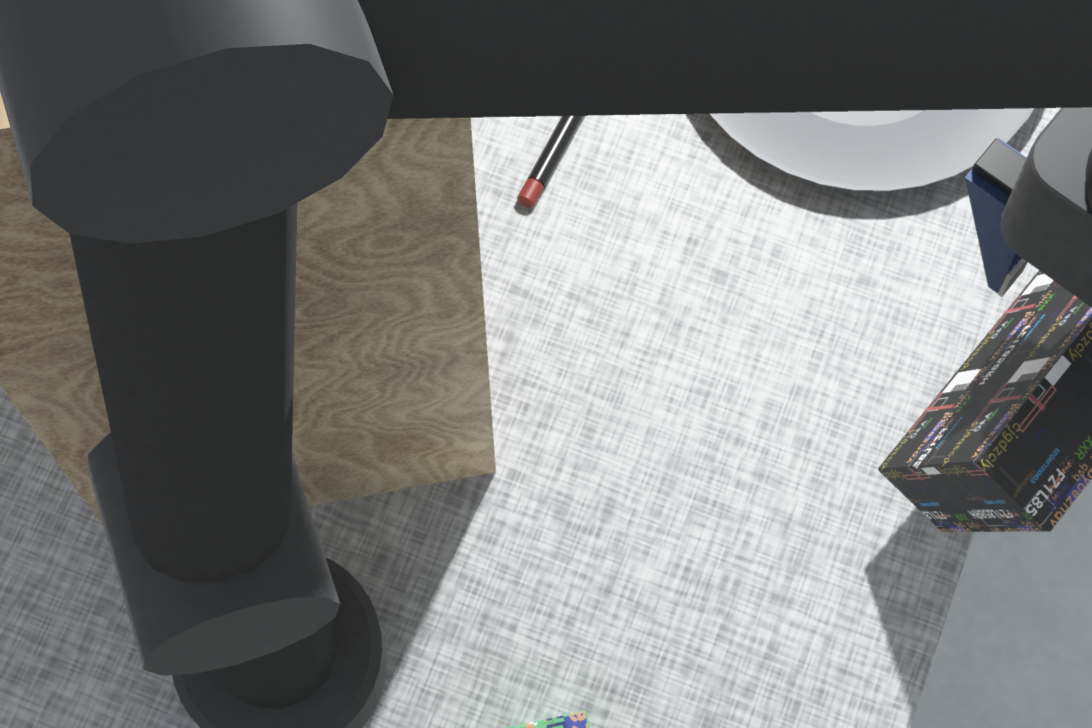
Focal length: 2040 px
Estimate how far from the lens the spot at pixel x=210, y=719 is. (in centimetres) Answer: 78.8
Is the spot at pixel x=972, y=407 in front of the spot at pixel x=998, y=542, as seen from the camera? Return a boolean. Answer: True
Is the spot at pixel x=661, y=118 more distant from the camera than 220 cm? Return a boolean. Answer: False
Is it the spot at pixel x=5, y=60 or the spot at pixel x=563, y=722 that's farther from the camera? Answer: spot at pixel x=563, y=722
